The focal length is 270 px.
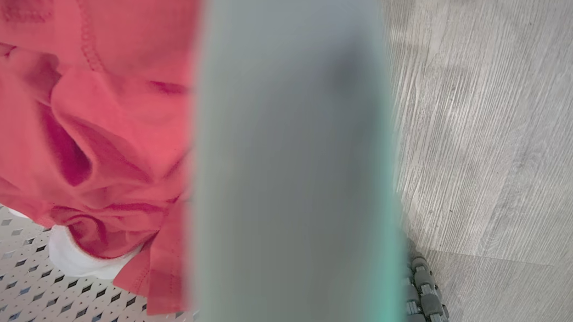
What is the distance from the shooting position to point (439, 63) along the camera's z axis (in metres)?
0.32

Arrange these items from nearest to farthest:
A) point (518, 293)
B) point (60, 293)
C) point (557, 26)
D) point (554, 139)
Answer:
point (557, 26) → point (554, 139) → point (518, 293) → point (60, 293)

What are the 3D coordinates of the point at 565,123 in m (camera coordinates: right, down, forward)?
(0.353, -0.047, 0.310)

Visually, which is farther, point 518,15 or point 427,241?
point 427,241

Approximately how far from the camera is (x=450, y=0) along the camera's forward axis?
0.973 feet

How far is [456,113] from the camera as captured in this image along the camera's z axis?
338 millimetres

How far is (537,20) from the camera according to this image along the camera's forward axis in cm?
28.2

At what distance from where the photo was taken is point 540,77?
0.30m

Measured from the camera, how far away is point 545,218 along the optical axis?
352 mm

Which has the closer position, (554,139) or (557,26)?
(557,26)

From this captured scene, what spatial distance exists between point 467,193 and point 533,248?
0.13 m

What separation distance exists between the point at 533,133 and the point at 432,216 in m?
0.17

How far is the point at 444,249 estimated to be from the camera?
399 millimetres

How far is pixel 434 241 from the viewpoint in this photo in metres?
0.40

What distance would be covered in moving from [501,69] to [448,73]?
0.207 feet

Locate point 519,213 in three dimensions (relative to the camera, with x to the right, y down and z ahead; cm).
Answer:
(32.8, 7.4, 36.0)

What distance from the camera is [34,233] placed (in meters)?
0.55

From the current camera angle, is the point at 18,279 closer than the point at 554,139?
No

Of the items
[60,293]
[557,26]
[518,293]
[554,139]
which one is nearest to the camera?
[557,26]

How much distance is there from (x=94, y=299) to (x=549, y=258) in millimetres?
714

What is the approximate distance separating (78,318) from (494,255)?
2.131 ft

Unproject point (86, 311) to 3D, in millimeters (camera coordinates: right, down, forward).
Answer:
(-320, 242, 446)

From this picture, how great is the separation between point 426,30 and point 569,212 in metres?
0.32
